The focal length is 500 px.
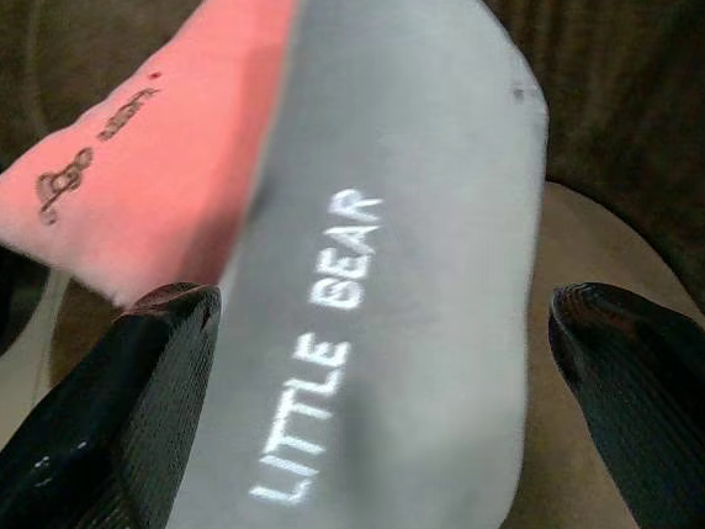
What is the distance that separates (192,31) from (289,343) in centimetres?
32.8

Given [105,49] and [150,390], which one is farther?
[105,49]

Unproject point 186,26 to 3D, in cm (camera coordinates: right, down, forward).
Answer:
(-14.1, -20.1, 41.9)

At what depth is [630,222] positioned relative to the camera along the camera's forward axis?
1.694 ft

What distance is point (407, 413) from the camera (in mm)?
188

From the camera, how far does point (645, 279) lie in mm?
483

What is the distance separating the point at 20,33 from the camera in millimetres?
420

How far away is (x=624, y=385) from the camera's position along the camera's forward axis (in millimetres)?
79

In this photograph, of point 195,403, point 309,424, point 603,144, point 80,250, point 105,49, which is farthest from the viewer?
point 603,144

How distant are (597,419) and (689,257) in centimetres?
45.8

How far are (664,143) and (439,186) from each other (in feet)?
1.130

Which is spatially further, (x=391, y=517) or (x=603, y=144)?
(x=603, y=144)

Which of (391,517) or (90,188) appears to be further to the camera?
(90,188)

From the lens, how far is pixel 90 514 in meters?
0.060

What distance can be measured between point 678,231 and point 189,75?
45.1 centimetres

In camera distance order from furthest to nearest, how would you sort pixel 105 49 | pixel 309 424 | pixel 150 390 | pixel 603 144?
pixel 603 144, pixel 105 49, pixel 309 424, pixel 150 390

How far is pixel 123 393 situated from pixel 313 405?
0.414ft

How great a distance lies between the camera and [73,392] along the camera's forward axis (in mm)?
66

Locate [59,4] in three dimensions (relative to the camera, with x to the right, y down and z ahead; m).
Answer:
(-0.252, -0.224, 0.424)

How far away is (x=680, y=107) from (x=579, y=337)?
0.451 metres

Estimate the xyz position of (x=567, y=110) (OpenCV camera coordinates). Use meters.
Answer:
(0.216, -0.155, 0.504)

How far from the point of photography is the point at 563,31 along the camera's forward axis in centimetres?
47.0

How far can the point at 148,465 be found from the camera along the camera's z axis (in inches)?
2.74
